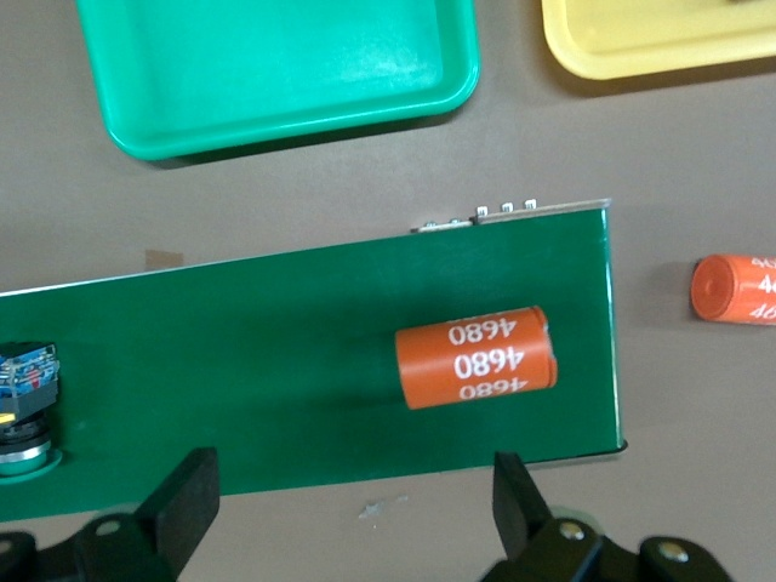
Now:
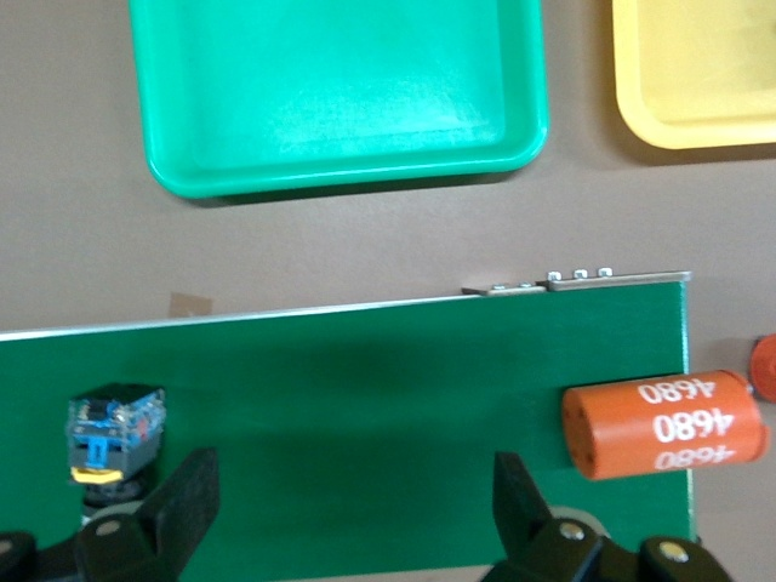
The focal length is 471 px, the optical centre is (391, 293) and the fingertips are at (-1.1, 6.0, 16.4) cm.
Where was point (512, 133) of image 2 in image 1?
[448, 75]
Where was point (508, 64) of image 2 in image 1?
[441, 5]
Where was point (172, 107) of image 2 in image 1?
[124, 74]
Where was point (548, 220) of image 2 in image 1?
[489, 158]
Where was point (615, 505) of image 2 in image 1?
[544, 421]
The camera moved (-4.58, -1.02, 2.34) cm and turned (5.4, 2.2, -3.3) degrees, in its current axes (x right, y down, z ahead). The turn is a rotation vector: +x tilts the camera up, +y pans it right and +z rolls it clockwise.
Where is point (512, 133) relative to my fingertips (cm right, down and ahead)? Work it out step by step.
Match in image 1: (448, 75)
Lens distortion: small
With the camera's turn undone = (448, 75) rotated by (-5.4, -2.2, 3.3) degrees = (439, 130)
Disparity in x = 439 - 512 = -73 px
Pixels from centre = 439 - 391 = 48 px
Depth = (focal length * move right - pixels from centre * move ahead) / disparity = (471 * (-4.58) - 48 * 2.34) / (-73) = (-2157.18 - 112.32) / (-73) = -2269.5 / (-73) = 31.1 cm
Right of the camera = (x - centre x) * depth / focal length = (512 - 391) * 31.1 / 471 = 8.0 cm
Down from the camera = (y - centre y) * depth / focal length = (133 - 293) * 31.1 / 471 = -10.6 cm
Offset = (right, down, depth) - fingertips = (8.0, -10.6, 31.1) - (-1.1, 6.0, 16.4) = (9.1, -16.6, 14.7) cm
Is that point where the fingertips would close? no
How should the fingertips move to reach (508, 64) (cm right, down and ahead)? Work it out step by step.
Match in image 1: (441, 5)
Lens distortion: small
With the camera's turn undone = (441, 5) rotated by (-5.4, -2.2, 3.3) degrees = (435, 66)
Disparity in x = 435 - 508 = -73 px
Pixels from centre = 435 - 391 = 44 px
Depth = (focal length * move right - pixels from centre * move ahead) / disparity = (471 * (-4.58) - 44 * 2.34) / (-73) = (-2157.18 - 102.96) / (-73) = -2260.14 / (-73) = 31.0 cm
Right of the camera ~ 7.8 cm
Down from the camera ~ -15.2 cm
Offset = (right, down, depth) - fingertips = (7.8, -15.2, 31.0) - (-1.1, 6.0, 16.4) = (8.9, -21.2, 14.6) cm
Is that point where the fingertips would close? no
